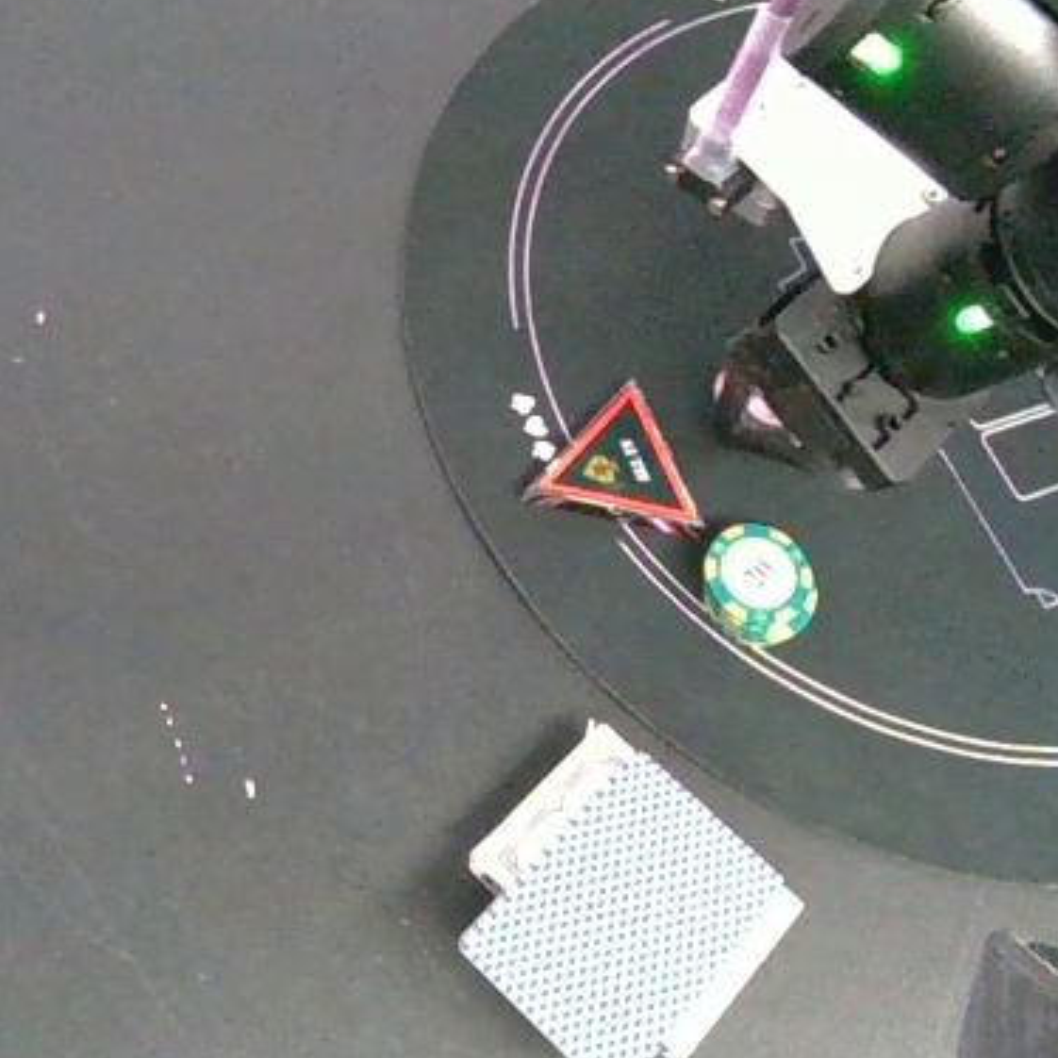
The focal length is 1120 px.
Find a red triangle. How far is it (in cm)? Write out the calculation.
Position in the image: (603, 471)
Edge pixels: (557, 505), (669, 452)
Apparent size = sqrt((669 - 557)^2 + (505 - 452)^2) = 124 px
Physical size ≈ 4.9 cm
Distance from the camera = focal length * physical size / apparent size = 1120 * 4.9 / 124 = 44.3 cm
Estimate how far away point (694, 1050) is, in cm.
35.8
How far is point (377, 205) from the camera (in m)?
0.468
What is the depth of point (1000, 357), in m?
0.304
